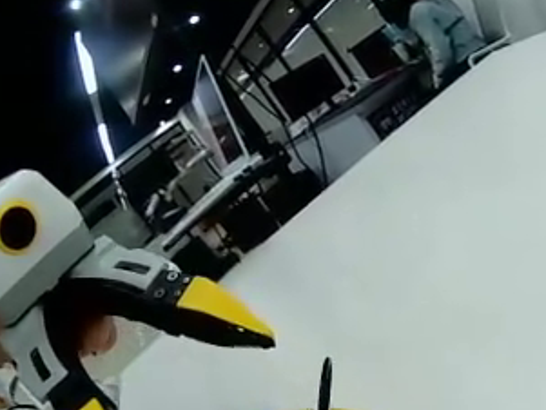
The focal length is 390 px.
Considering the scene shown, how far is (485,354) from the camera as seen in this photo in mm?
159

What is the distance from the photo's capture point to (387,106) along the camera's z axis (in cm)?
208.0

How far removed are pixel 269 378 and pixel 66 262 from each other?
173 millimetres

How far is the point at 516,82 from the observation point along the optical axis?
1.700 ft

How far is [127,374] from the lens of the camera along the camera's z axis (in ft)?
1.649

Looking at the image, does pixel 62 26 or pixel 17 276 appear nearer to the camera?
pixel 17 276

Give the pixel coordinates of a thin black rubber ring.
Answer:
(327,385)

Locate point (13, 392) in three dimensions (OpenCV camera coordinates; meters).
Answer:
(-0.794, 0.533, 0.849)

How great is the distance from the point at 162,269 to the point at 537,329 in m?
0.192

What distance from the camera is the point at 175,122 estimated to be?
4812 mm

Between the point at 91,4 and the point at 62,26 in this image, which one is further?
the point at 62,26

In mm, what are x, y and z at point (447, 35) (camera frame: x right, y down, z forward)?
(890, -913, 1731)

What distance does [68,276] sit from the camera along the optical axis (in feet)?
0.650

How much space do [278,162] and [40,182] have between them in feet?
2.282

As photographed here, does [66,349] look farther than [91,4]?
No

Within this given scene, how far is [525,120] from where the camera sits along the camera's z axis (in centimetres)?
37.2

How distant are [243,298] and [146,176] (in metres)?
3.425

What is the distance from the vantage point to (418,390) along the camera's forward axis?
170 millimetres
